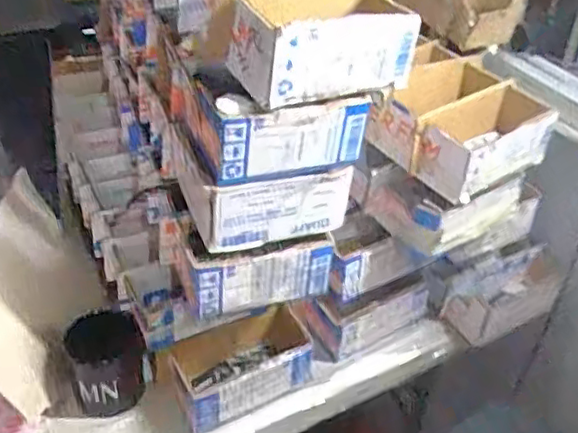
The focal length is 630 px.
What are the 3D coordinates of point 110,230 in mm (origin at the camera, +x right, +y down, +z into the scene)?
(-229, 18, 828)

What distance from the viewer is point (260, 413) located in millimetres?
777

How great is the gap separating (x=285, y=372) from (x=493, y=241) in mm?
358

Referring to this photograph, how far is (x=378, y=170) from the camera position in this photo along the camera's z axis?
795mm

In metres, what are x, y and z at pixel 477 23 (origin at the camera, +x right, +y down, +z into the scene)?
(0.252, -0.258, 0.818)

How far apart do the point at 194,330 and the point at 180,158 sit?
0.20 metres

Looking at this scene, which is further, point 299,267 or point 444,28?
point 444,28

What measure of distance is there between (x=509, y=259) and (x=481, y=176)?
0.871 ft

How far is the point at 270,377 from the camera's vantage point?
29.58 inches

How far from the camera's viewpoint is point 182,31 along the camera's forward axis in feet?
2.22

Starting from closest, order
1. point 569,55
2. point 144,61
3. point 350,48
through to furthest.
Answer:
point 350,48 → point 144,61 → point 569,55

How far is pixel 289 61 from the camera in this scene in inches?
20.97

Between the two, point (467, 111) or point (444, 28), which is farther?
point (444, 28)

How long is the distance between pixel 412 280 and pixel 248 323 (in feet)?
0.77

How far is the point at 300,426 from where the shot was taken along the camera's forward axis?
802mm

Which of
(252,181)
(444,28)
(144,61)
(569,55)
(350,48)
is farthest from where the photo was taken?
(569,55)

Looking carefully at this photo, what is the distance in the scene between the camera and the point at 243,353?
0.84 meters

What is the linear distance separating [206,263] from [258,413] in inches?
9.64

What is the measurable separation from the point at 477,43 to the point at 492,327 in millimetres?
393

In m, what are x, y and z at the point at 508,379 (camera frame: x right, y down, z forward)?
(0.336, 0.250, 0.956)

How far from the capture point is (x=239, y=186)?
23.71 inches

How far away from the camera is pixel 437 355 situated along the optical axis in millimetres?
864

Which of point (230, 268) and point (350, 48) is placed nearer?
point (350, 48)
